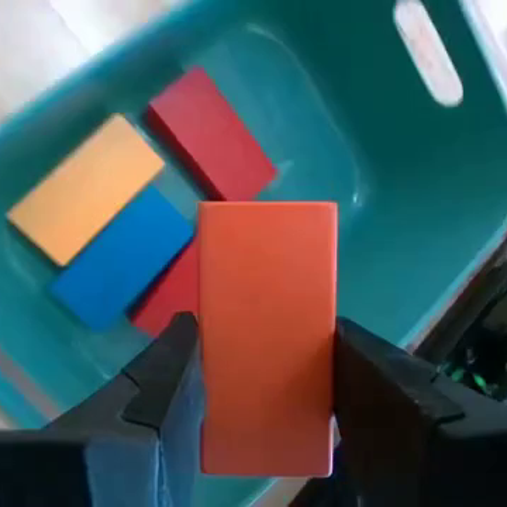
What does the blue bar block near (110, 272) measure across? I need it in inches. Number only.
1.1
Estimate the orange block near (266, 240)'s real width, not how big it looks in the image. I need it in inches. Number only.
1.0
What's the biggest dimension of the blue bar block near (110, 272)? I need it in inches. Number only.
2.3
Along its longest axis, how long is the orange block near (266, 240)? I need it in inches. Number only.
2.2
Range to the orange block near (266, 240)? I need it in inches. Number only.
3.6
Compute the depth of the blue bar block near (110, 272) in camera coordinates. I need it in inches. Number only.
7.4
